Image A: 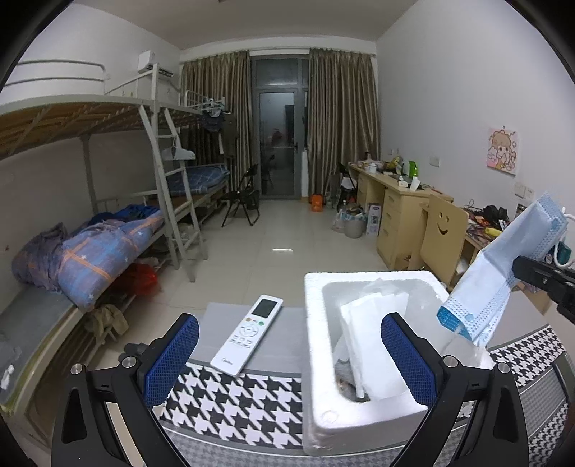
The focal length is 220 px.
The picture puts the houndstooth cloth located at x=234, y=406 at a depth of 0.244 m.
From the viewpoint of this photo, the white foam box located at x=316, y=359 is 0.155 m away.
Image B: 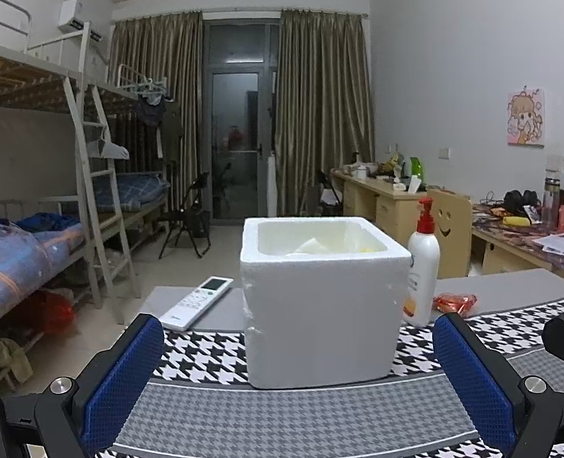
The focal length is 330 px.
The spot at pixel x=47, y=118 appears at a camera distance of 2.388 m.
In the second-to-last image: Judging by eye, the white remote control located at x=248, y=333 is 0.345 m from the camera.
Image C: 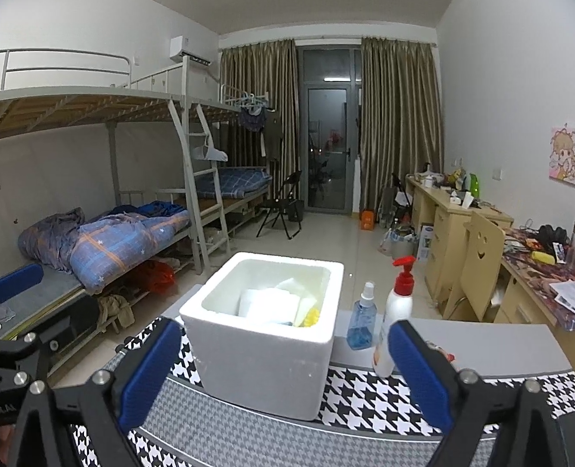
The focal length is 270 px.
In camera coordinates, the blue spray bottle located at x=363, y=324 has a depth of 0.408 m.
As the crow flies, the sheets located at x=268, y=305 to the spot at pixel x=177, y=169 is 3.193 m.
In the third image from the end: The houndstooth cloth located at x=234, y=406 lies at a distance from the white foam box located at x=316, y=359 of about 0.187 m.
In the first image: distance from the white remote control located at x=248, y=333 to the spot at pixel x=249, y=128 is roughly 3.529 m
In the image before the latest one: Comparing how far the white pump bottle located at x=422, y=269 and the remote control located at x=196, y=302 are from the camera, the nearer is the white pump bottle.
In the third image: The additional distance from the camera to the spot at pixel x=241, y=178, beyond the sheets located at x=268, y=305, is 3.032 m.
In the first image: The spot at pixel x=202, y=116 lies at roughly 2.164 m from the camera.
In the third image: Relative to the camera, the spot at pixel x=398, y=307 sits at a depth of 0.324 m.
